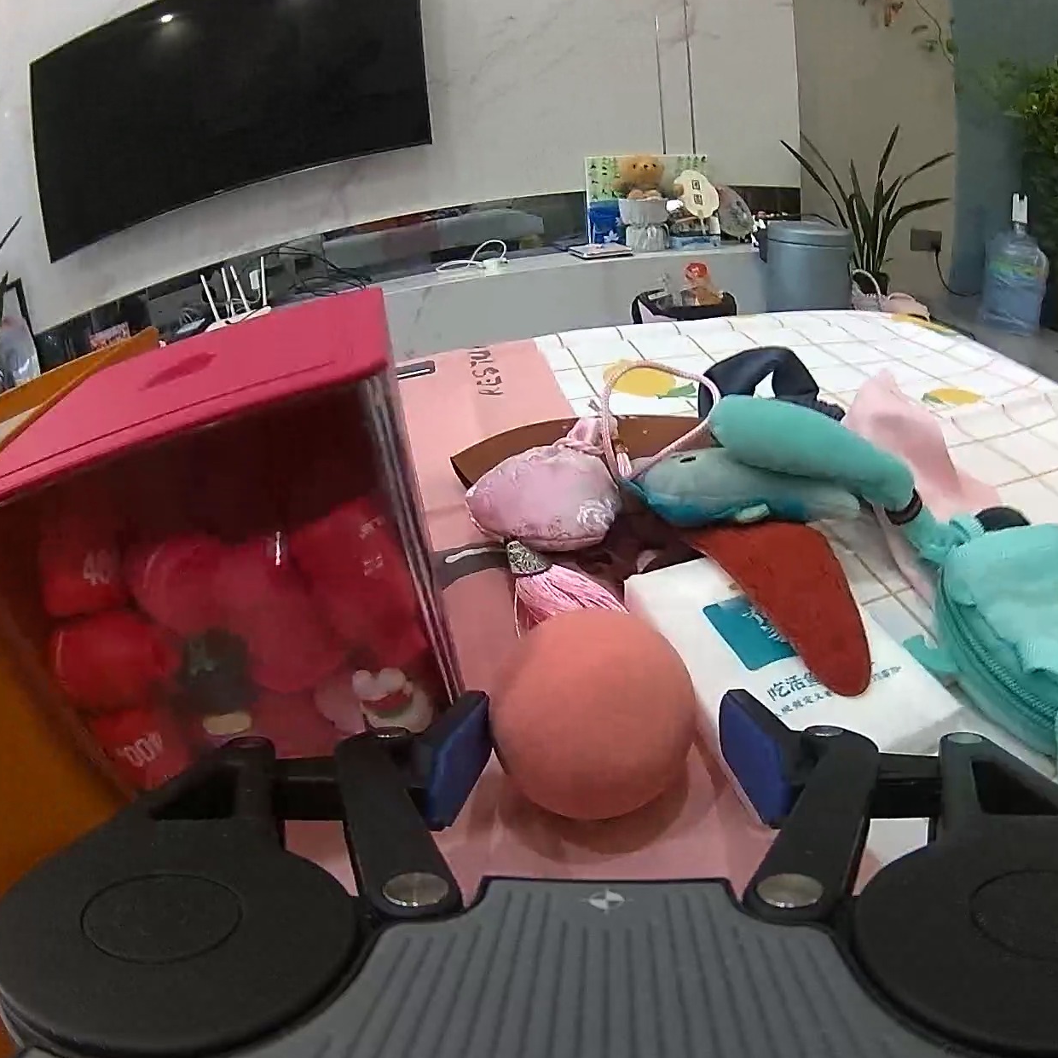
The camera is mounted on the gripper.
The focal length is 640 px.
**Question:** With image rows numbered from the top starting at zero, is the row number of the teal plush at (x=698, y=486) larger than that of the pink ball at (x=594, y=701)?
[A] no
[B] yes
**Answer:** A

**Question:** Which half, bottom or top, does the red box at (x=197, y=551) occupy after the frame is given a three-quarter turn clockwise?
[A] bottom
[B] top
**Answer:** A

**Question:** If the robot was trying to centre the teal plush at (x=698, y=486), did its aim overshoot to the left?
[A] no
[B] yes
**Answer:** B

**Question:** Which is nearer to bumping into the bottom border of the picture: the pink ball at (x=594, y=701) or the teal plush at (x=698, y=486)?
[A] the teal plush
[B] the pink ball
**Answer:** B

